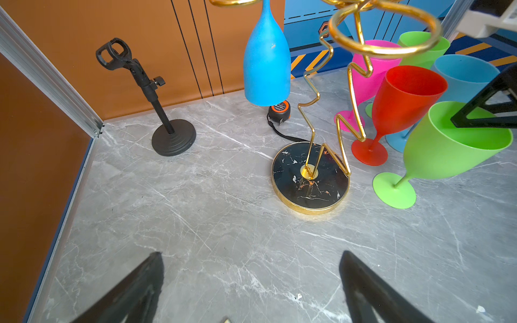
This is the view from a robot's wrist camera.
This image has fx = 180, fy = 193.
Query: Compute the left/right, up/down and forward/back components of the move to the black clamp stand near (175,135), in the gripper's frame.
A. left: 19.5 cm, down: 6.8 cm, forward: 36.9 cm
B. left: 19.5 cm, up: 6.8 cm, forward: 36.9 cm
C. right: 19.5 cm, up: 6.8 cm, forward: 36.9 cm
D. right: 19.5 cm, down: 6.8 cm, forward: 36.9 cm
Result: A. left: 19.5 cm, down: 6.8 cm, forward: 36.9 cm
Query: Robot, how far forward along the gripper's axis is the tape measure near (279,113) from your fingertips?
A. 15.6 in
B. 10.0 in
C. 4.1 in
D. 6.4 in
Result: A. 15.6 in
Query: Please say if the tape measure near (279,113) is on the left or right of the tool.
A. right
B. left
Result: A. right
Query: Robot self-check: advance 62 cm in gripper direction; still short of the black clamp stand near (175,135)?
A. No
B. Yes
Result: A. No
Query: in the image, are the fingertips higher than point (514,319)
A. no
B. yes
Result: B. yes
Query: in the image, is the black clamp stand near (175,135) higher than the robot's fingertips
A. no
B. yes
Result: B. yes
